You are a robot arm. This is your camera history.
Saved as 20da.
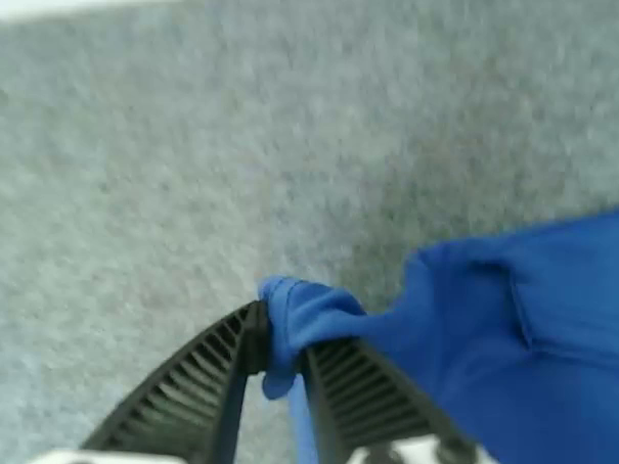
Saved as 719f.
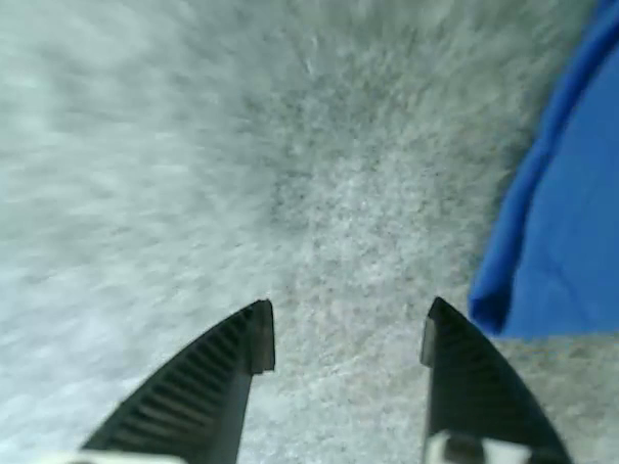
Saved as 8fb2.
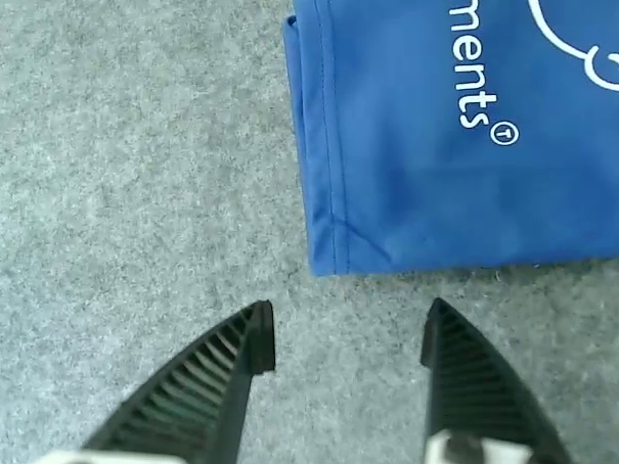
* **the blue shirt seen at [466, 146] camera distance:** 215 millimetres.
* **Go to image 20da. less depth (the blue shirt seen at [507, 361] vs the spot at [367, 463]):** The spot at [367, 463].
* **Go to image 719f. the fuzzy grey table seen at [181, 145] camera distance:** 122 millimetres.
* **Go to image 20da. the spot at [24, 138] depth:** 282 millimetres.
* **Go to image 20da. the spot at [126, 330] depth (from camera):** 246 millimetres.
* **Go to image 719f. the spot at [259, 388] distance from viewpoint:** 181 millimetres.
